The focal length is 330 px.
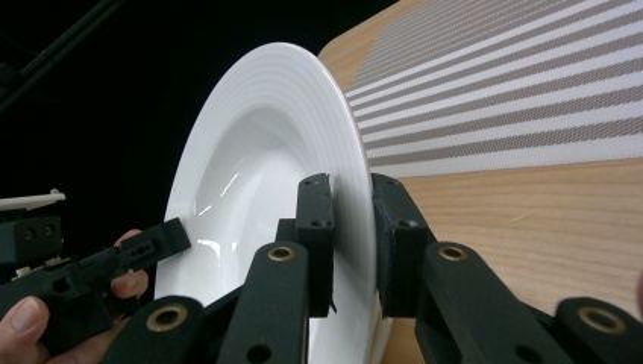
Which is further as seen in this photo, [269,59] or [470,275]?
[269,59]

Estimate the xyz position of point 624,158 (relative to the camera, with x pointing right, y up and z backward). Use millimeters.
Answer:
(146, 11, -158)

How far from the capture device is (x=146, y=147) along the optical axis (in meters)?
1.107

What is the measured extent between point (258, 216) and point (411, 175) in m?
0.123

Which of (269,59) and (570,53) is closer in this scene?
(269,59)

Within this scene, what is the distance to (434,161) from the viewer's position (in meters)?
0.246

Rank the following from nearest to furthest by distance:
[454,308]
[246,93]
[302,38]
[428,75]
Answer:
[454,308], [246,93], [428,75], [302,38]

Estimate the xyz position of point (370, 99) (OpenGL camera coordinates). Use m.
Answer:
(0.057, 0.094, -0.377)

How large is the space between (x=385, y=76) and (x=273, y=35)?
1.023m

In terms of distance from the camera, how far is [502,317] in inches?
2.04

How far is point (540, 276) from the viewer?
153 mm

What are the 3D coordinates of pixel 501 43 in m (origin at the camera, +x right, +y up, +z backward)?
(0.152, 0.116, -0.275)

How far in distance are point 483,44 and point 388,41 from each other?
0.173m

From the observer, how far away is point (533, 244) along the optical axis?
16.3cm

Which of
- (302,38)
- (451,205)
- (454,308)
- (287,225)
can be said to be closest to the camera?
(454,308)

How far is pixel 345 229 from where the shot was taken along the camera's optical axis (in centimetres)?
9.5

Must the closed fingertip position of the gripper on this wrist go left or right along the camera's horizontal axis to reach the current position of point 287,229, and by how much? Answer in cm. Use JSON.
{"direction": "left", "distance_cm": 1.8}

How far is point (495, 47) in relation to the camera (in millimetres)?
277

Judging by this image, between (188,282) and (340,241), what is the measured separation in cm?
15.9

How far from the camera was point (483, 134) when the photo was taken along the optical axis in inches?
9.04

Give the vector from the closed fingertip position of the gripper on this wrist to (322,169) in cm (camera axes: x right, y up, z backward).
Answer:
(-0.8, 1.1, -0.7)

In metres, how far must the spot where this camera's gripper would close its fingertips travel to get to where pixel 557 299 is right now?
0.109

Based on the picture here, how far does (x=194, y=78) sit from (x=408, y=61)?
964 mm

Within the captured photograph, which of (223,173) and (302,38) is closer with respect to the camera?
(223,173)

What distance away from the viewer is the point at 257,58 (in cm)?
17.2

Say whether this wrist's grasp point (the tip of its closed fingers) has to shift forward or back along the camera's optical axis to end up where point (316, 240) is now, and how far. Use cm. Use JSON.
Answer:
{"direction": "back", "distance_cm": 3.7}

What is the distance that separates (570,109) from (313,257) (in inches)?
7.82
